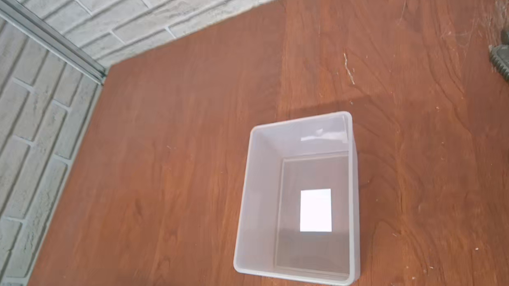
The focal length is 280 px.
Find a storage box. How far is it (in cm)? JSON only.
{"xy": [297, 240], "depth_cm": 31.2}
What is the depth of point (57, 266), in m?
0.544
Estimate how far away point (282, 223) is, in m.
0.329
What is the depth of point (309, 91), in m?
0.394
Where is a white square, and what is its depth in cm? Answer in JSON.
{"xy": [316, 198], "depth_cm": 32.2}
